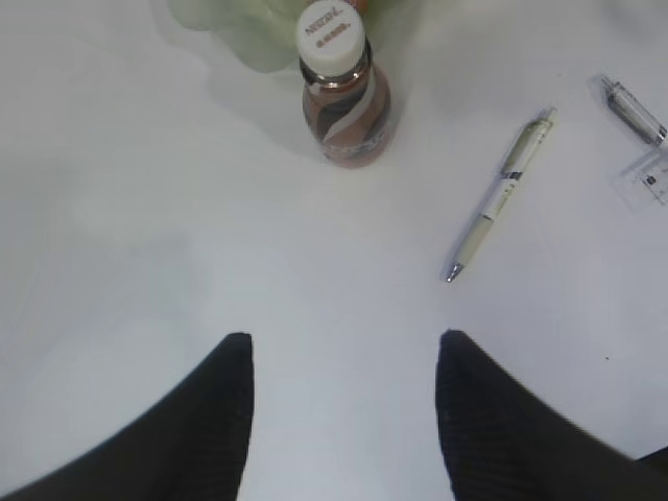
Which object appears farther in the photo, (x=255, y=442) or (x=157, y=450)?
(x=255, y=442)

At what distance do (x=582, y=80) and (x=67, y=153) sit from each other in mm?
406

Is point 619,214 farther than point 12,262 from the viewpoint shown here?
No

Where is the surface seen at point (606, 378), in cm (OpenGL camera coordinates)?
(18.9, -10.1, -36.0)

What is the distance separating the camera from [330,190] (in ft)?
1.296

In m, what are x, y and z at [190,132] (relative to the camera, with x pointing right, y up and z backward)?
(-0.116, 0.081, -0.412)

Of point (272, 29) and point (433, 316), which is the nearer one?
point (433, 316)

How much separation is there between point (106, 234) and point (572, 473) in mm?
405

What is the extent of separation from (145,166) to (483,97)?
0.270 metres

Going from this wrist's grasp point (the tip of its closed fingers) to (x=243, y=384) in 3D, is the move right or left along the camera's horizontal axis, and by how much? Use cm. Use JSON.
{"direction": "left", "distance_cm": 2.1}

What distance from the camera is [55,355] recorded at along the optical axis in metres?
0.404

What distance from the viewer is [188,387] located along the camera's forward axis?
0.092 m

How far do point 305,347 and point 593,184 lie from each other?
9.51 inches

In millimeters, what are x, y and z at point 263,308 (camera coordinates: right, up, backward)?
(-54, -57, -390)

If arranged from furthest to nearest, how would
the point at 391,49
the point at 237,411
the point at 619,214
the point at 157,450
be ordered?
the point at 391,49 > the point at 619,214 > the point at 237,411 > the point at 157,450

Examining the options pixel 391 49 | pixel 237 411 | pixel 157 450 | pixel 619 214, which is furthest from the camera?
pixel 391 49

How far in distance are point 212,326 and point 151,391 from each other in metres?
0.067

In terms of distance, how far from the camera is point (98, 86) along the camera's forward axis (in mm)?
425

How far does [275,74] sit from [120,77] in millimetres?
129

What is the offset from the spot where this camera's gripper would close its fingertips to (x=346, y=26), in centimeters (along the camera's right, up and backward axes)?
(0.3, 12.6, -11.5)

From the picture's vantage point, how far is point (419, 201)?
0.387m

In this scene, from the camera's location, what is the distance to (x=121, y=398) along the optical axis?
0.394 metres

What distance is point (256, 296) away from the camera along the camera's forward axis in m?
0.392

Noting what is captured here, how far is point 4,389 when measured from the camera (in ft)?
1.329

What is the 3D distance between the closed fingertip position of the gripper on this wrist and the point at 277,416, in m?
0.283

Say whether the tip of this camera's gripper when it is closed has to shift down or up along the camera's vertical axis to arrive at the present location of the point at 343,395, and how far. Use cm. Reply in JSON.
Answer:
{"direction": "down", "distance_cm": 8.7}

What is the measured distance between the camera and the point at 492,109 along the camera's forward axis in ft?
1.275
